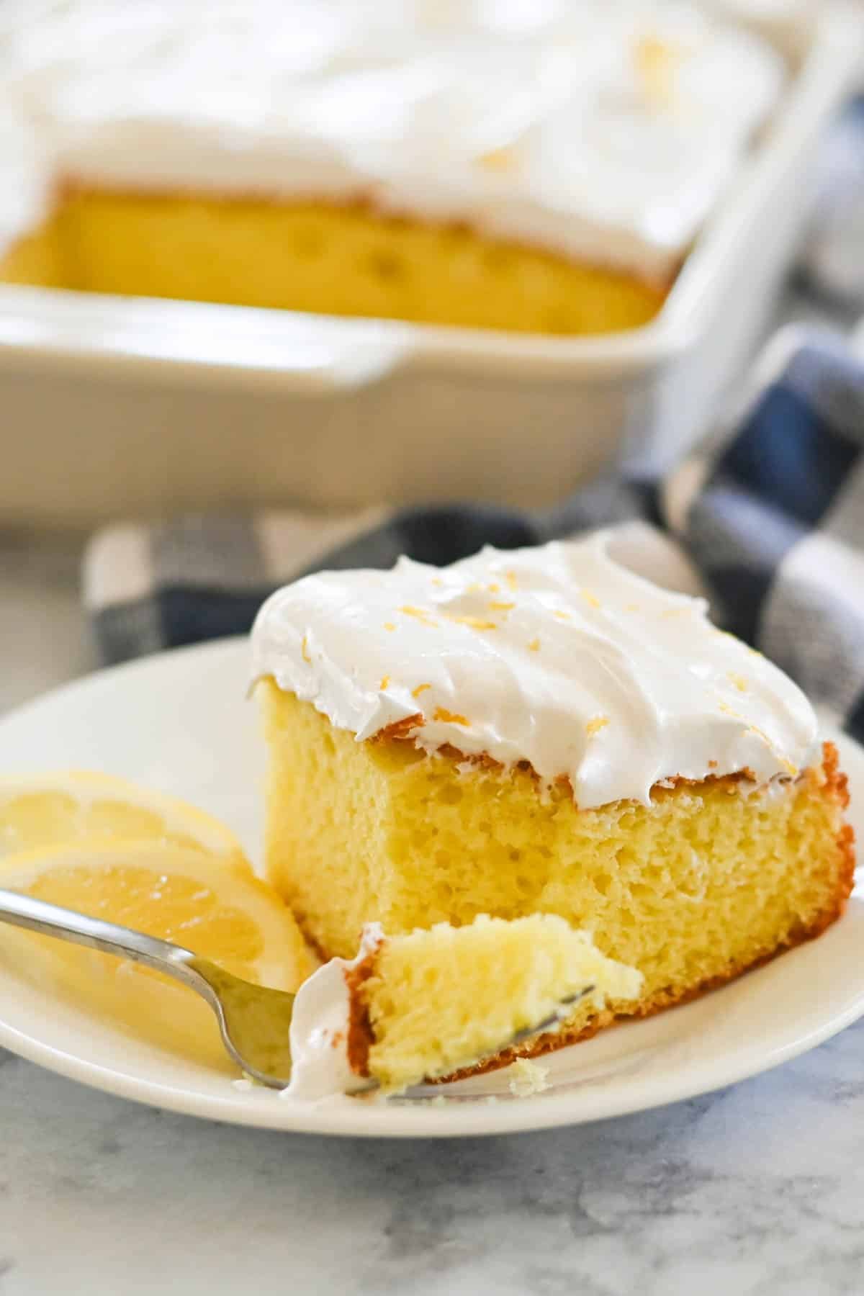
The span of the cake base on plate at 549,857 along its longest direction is eight centimetres.
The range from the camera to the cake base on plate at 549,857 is thirty-four centimetres.
